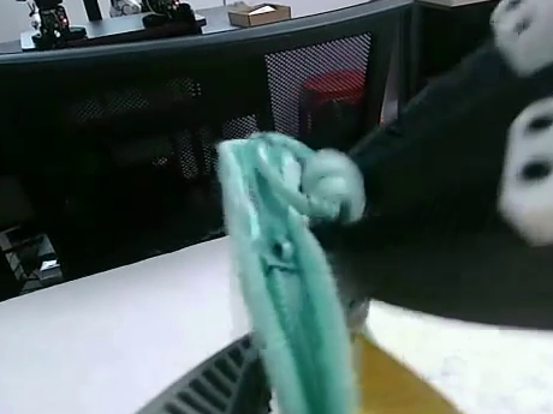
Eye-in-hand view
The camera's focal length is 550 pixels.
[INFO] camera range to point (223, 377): 11.1cm.
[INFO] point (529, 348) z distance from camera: 35.6cm.
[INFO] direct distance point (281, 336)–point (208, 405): 1.9cm.
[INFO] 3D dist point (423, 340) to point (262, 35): 41.6cm.
